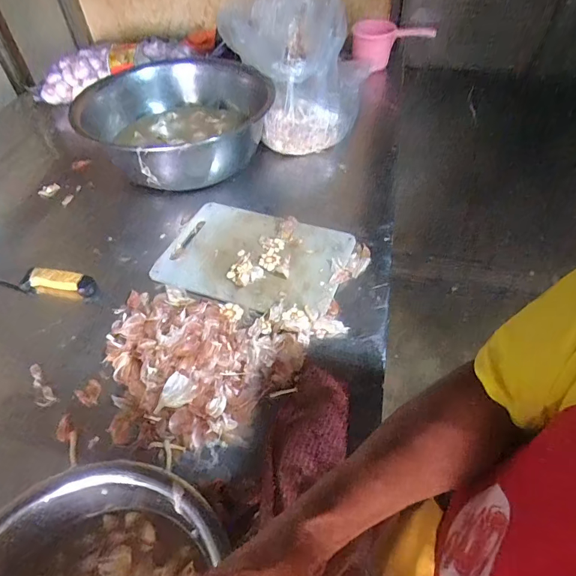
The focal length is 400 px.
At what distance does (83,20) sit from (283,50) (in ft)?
3.06

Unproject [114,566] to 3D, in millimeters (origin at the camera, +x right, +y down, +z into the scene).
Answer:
(-189, 303, 437)

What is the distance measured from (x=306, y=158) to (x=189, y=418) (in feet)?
2.28

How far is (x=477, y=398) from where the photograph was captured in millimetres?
358

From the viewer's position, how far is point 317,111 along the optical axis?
3.202 ft

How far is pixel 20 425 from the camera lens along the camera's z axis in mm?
571

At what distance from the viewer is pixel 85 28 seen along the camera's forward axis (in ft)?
4.89

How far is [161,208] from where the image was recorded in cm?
90.7

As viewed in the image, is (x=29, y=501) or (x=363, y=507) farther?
(x=29, y=501)

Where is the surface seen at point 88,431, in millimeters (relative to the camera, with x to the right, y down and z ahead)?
(-282, 202, 567)

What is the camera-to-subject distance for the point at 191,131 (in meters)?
1.00

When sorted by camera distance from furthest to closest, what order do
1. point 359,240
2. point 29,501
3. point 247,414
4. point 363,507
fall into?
point 359,240
point 247,414
point 29,501
point 363,507

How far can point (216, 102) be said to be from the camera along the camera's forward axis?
3.372 feet

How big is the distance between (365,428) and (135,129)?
2.782 ft

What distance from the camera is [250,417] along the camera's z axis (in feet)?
1.85

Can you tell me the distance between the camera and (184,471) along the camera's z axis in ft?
1.76

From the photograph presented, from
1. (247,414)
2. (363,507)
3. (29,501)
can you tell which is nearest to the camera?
(363,507)

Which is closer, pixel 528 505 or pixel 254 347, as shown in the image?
pixel 528 505

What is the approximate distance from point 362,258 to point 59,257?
1.947 ft

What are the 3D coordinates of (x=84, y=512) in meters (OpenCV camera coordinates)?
(-0.227, 0.250, 0.448)

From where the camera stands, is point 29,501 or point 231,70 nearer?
point 29,501

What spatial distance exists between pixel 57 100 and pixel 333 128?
2.641ft

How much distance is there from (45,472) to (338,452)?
0.39 metres
